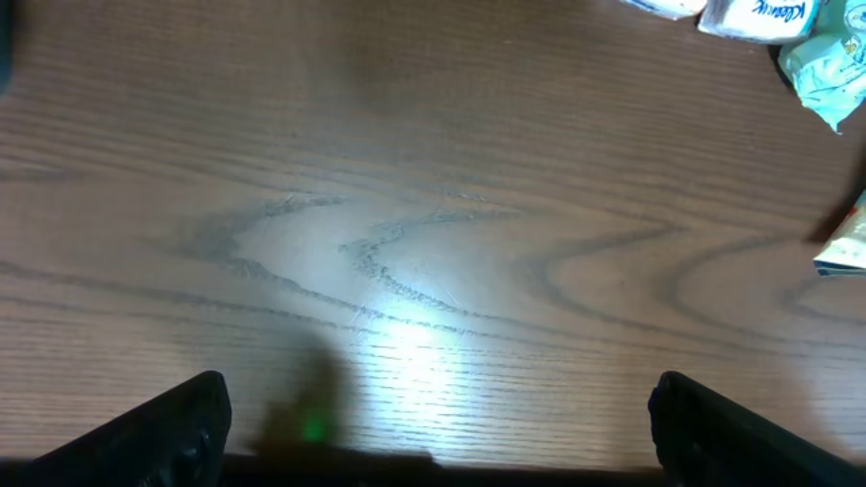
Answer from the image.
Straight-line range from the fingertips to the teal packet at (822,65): 29.9 cm.
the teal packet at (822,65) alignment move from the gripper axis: Right: 21.9 cm; up: 5.5 cm.
